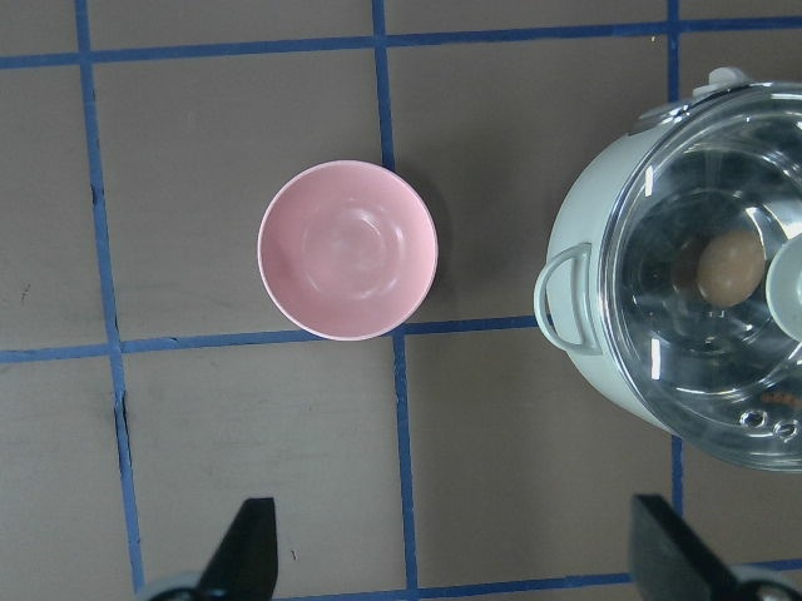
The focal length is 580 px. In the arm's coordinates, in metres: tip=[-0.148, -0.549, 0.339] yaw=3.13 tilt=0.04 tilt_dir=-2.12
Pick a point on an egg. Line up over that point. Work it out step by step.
Egg: pixel (731, 268)
Where the gripper would land: (412, 340)
Error right in the image ~ 0.231 m
Error up in the image ~ 0.061 m
Image right, in the arm's axes = (cos(yaw), sin(yaw)) = (cos(3.13), sin(3.13)) = (-1.000, 0.012)
Image up, in the arm's axes = (-sin(yaw), cos(yaw)) = (-0.012, -1.000)
Move = error right * image right + error up * image up = 0.231 * (-1.000, 0.012) + 0.061 * (-0.012, -1.000) = (-0.232, -0.058) m
New position = tip + move = (-0.148, -0.549) + (-0.232, -0.058) = (-0.380, -0.607) m
Distance to move = sqrt((-0.232)**2 + (-0.058)**2) = 0.239 m
Lined up before moving (within 0.02 m)? 0.239 >= 0.02, so no
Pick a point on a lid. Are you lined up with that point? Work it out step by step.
Lid: pixel (706, 222)
Where the gripper would land: (412, 340)
Error right in the image ~ 0.224 m
Error up in the image ~ 0.096 m
Image right, in the arm's axes = (cos(yaw), sin(yaw)) = (cos(3.13), sin(3.13)) = (-1.000, 0.012)
Image up, in the arm's axes = (-sin(yaw), cos(yaw)) = (-0.012, -1.000)
Move = error right * image right + error up * image up = 0.224 * (-1.000, 0.012) + 0.096 * (-0.012, -1.000) = (-0.225, -0.093) m
New position = tip + move = (-0.148, -0.549) + (-0.225, -0.093) = (-0.373, -0.642) m
Distance to move = sqrt((-0.225)**2 + (-0.093)**2) = 0.243 m
Lined up (within 0.02 m)? 0.243 >= 0.02, so no
